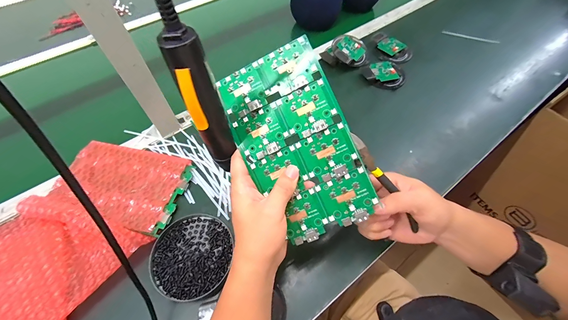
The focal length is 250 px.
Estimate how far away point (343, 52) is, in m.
0.568
